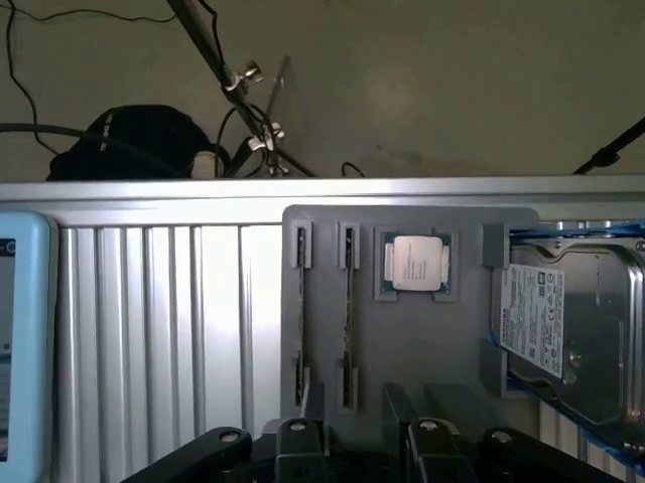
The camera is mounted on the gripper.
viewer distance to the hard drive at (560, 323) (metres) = 0.222
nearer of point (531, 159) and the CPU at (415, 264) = CPU at (415, 264)
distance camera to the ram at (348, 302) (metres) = 0.304
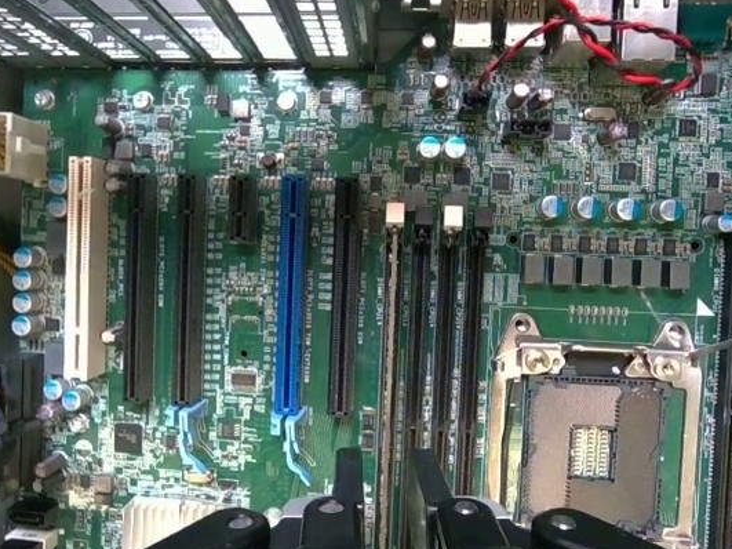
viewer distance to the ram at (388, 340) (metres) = 0.210
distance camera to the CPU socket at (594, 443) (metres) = 0.208
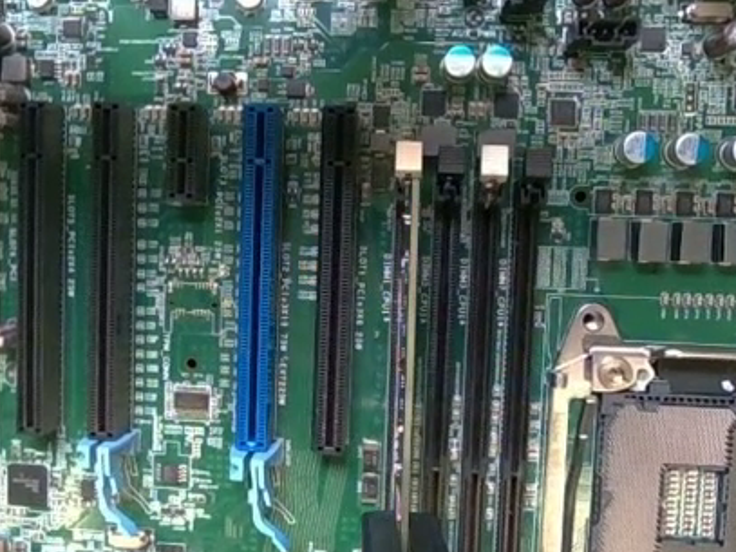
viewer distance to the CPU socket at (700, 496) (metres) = 0.189
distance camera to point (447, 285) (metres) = 0.189
